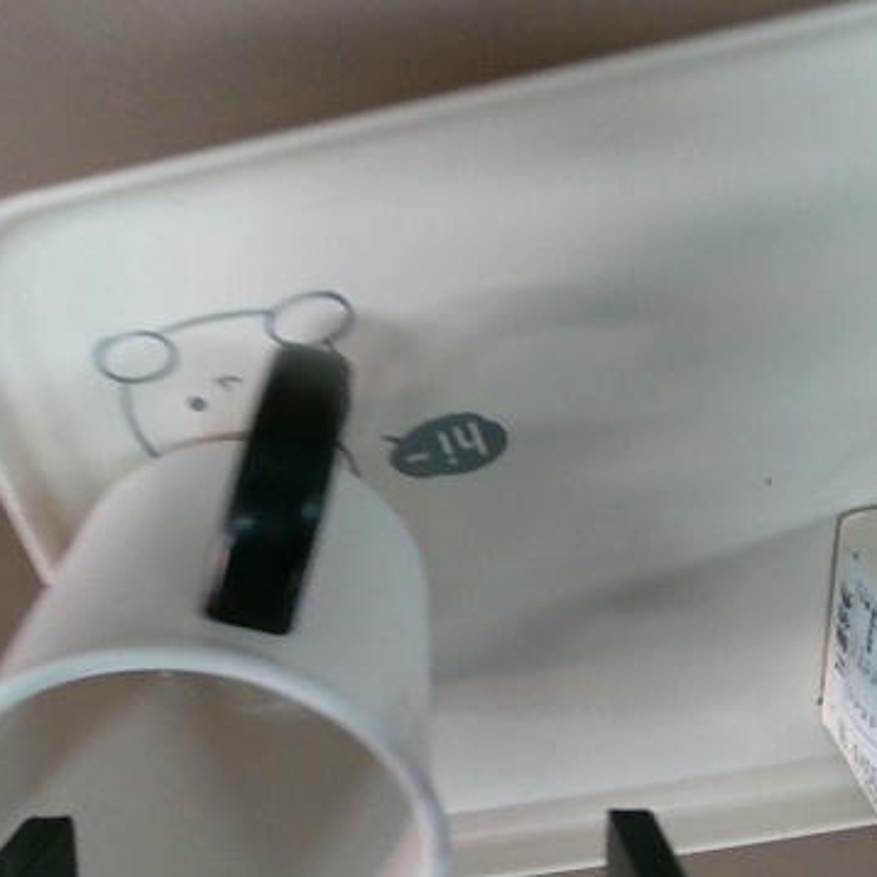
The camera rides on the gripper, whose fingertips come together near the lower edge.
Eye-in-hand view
**From the tips of the fingers, how far forward along the approach axis is the bunny drawing at (216, 361)? No need to be exact.**
6 centimeters

**Tell me the horizontal and vertical moves to align the end effector with the bunny drawing at (216, 361). No need to be exact.**
left: 3 centimeters / up: 8 centimeters

**Lateral offset, tool tip to the cup at (202, 743)? No need to be exact.**
left: 4 centimeters

**How far ahead along the tool axis is the cup at (202, 743) from the TCP? No need to be exact.**
8 centimeters

